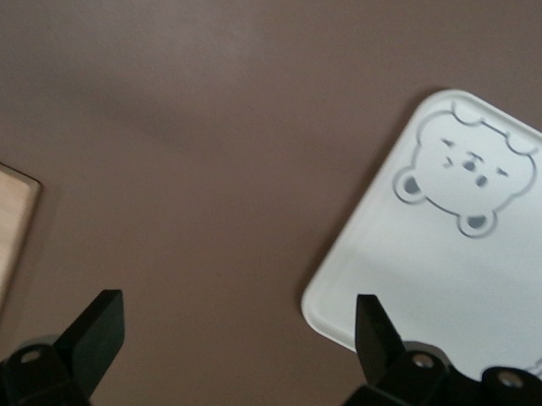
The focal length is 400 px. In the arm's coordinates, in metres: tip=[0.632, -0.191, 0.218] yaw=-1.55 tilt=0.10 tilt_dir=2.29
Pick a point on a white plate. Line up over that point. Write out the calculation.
White plate: pixel (464, 235)
Going straight down, the gripper lands at: (272, 195)
Error right in the picture ≈ 0.180 m
Error up in the picture ≈ -0.040 m
Picture right, in the arm's axes = (cos(yaw), sin(yaw)) = (cos(-1.55), sin(-1.55)) = (0.021, -1.000)
Picture up, in the arm's axes = (-sin(yaw), cos(yaw)) = (1.000, 0.021)
Move = error right · picture right + error up · picture up = 0.180 · (0.021, -1.000) + (-0.040) · (1.000, 0.021) = (-0.036, -0.181) m
Goal = tip + move = (0.632, -0.191) + (-0.036, -0.181) = (0.596, -0.372) m
Length of the move = √((-0.036)² + (-0.181)²) = 0.185 m
Already lined up (within 0.02 m)? 0.185 ≥ 0.02, so no
